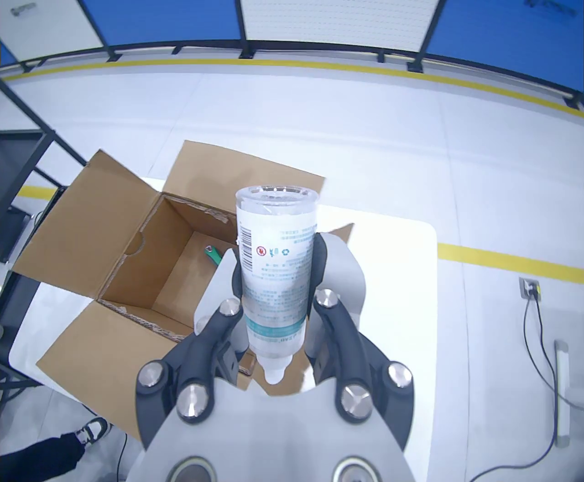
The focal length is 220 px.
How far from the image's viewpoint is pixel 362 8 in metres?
1.518

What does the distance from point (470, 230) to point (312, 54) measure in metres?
1.974

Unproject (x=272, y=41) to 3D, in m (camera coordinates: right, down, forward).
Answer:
(-0.135, -1.785, 1.877)

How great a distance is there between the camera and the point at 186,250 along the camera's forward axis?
565mm

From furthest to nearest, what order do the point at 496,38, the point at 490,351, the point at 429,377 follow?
the point at 496,38 > the point at 490,351 > the point at 429,377

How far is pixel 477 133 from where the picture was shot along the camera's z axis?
155.4 cm

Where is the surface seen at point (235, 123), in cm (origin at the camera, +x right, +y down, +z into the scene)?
(-39.2, -86.6, 162.4)

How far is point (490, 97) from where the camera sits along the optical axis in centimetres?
173.1

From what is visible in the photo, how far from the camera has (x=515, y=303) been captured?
1056 millimetres

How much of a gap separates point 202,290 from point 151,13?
2.652 m

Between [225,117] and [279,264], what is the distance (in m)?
1.871

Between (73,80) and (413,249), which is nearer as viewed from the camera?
(413,249)

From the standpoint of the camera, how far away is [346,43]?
5.810 feet

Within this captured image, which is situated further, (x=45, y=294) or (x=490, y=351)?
(x=490, y=351)

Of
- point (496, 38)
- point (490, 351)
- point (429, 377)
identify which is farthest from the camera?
point (496, 38)

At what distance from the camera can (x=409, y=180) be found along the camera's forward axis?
1.393 metres

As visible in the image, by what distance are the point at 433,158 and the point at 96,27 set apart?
3244mm

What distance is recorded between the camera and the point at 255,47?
1945 mm

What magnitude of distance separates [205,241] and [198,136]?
4.374 ft

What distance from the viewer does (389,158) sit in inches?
57.92

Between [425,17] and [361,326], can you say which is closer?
[361,326]

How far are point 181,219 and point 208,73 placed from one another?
6.645 ft

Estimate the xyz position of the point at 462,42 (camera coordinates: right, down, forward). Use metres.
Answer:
(1.390, -1.569, 1.545)
